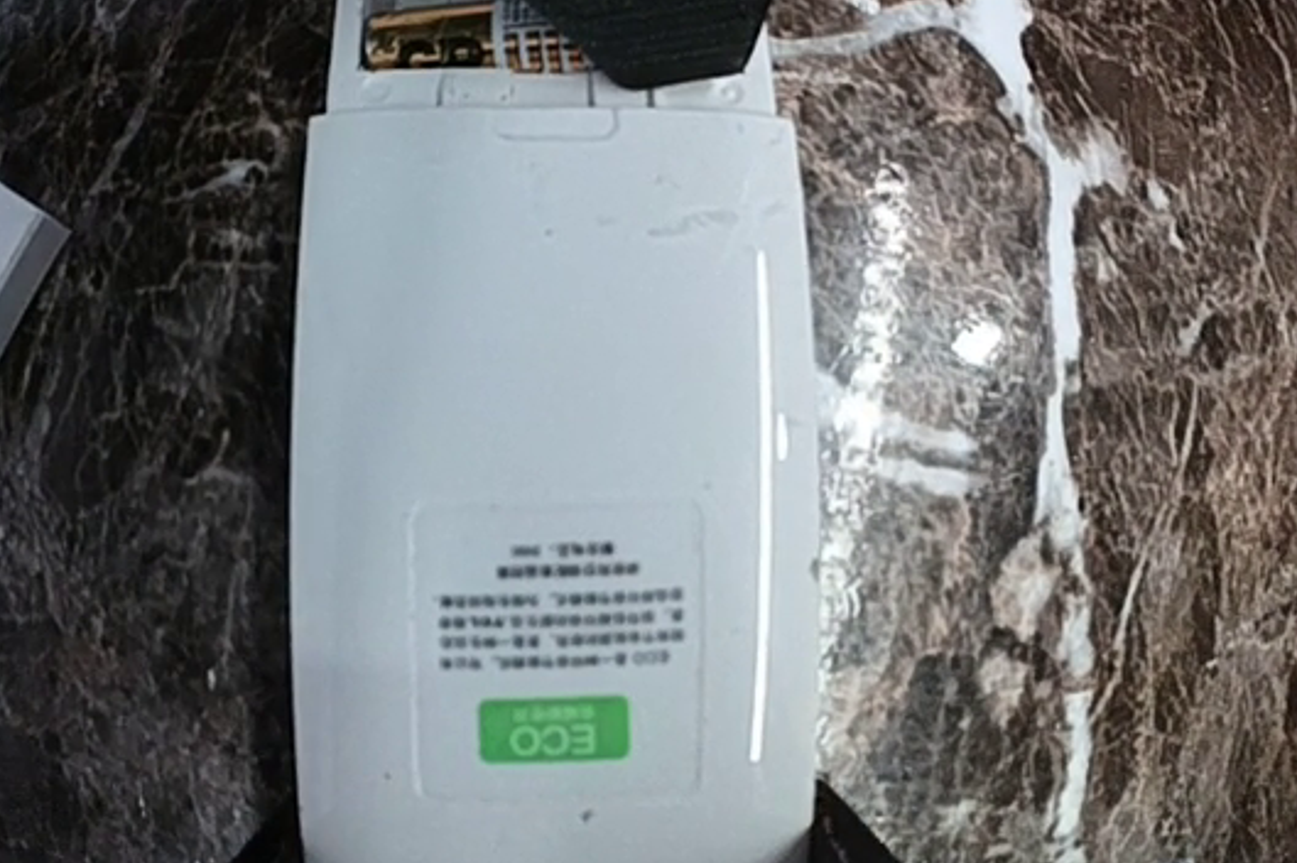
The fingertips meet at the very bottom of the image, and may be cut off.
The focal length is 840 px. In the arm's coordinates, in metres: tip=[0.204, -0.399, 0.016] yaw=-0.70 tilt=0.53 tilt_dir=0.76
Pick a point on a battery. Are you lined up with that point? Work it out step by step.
Battery: at (501, 33)
Going straight down, the gripper lands at: (558, 831)
Error right in the picture ≈ -0.005 m
Error up in the picture ≈ 0.093 m
Picture right, in the arm's axes = (cos(yaw), sin(yaw)) = (cos(-0.70), sin(-0.70)) = (0.765, -0.644)
Picture up, in the arm's axes = (-sin(yaw), cos(yaw)) = (0.644, 0.765)
Move = error right × picture right + error up × picture up = -0.005 × (0.765, -0.644) + 0.093 × (0.644, 0.765) = (0.056, 0.074) m
New position = tip + move = (0.204, -0.399) + (0.056, 0.074) = (0.260, -0.325) m
Length of the move = √(0.056² + 0.074²) = 0.093 m
Lined up (within 0.02 m)? 0.093 ≥ 0.02, so no
